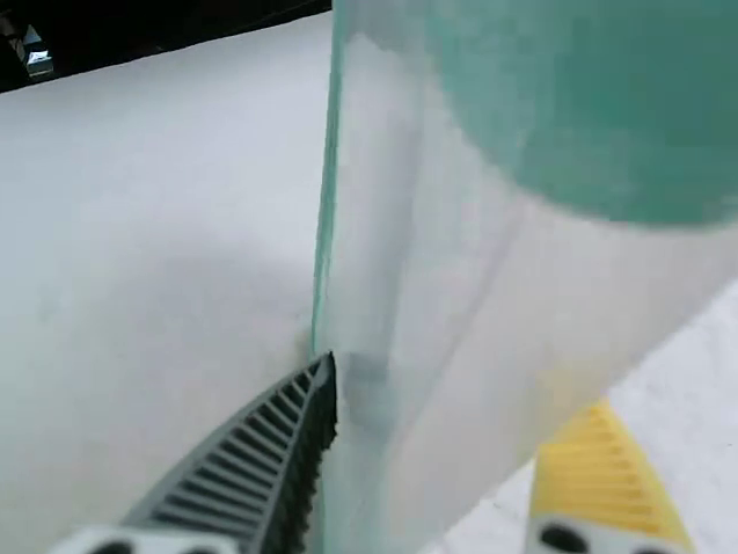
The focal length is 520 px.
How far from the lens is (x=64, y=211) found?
1.037 ft

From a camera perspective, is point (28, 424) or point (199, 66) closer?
point (28, 424)

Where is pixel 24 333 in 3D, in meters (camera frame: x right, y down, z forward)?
(-0.174, 0.028, 0.265)

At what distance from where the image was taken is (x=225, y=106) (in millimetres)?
375

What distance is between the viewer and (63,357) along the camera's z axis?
10.07 inches

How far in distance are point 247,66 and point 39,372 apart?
26.6 centimetres

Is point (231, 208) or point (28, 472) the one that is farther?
point (231, 208)

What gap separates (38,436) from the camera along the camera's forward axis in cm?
23.3

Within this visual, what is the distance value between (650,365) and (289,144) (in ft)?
0.810

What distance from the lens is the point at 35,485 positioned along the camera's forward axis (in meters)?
0.219

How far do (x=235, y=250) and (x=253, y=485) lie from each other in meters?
0.217

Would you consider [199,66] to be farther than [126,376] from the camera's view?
Yes

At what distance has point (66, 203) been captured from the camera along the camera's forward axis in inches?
12.64

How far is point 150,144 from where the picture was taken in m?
0.352

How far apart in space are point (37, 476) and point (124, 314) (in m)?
0.083

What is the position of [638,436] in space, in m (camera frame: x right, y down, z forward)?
(0.115, 0.068, 0.224)

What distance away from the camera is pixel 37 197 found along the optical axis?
325 mm
